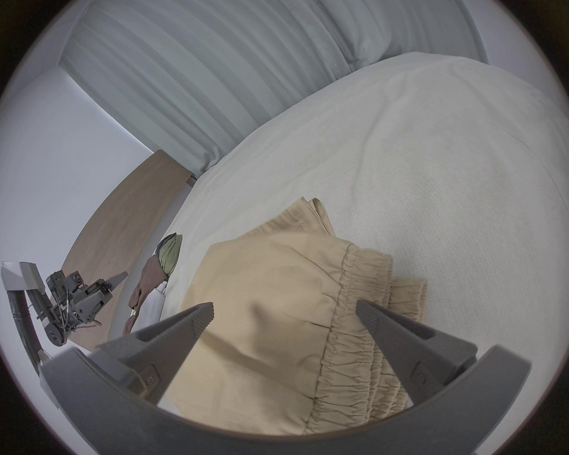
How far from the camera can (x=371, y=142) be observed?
0.178m

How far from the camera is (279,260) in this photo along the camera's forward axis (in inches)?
5.22

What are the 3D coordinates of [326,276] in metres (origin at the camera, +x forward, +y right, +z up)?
(0.109, 0.032, -0.036)

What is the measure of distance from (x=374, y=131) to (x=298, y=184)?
146mm

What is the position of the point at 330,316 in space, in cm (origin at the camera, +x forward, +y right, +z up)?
(9.6, 3.3, -6.2)

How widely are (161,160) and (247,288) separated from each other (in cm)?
147.3

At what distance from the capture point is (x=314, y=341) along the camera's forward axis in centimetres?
8.9

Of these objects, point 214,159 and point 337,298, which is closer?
point 337,298

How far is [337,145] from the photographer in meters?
0.229

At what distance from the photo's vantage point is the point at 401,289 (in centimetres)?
8.2

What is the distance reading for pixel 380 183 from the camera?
0.448 feet

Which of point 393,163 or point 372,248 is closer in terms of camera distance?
point 372,248

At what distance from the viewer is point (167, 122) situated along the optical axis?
86.8 cm

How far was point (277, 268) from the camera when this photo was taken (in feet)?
0.428

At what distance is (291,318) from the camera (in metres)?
0.101

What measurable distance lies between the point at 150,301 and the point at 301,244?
48.6cm

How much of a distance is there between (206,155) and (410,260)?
1.415 m

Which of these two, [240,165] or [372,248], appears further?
[240,165]

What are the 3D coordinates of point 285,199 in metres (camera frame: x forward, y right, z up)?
(0.228, 0.003, 0.042)

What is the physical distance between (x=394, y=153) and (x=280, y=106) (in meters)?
1.049

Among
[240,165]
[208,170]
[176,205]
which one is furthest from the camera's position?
[208,170]

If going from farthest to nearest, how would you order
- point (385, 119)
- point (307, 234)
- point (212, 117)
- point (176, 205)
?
point (176, 205), point (212, 117), point (385, 119), point (307, 234)

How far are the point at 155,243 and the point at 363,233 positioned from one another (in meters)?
1.174
